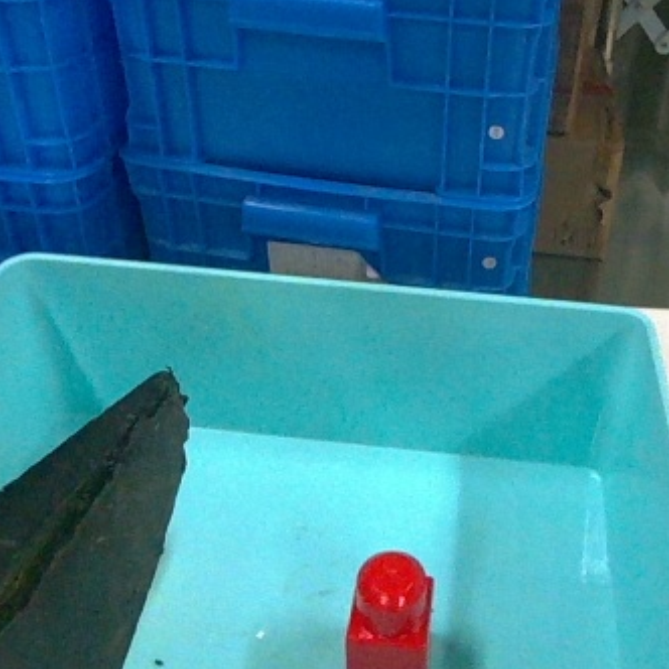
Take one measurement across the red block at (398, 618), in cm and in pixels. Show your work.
True size ≈ 3.1 cm
Opposite edges: (349, 618), (430, 618)
Size in pixels = 430 − 349 = 81 px
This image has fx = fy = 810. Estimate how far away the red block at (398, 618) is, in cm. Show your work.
Distance from the camera = focal length × true size / size in pixels = 810 × 3.1 / 81 = 31.0 cm
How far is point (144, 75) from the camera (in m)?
0.580
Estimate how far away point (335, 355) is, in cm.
40.8
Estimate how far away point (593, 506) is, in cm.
40.3
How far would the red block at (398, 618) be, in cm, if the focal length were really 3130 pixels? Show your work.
Distance from the camera = focal length × true size / size in pixels = 3130 × 3.1 / 81 = 119.8 cm
